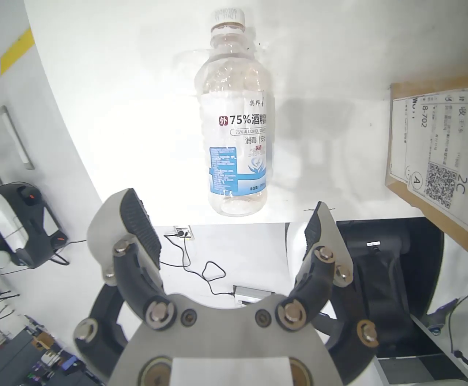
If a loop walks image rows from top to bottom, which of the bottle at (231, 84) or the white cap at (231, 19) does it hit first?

the white cap

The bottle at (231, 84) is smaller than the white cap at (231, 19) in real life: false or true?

false

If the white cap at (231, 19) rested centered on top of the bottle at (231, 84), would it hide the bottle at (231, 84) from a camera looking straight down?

no

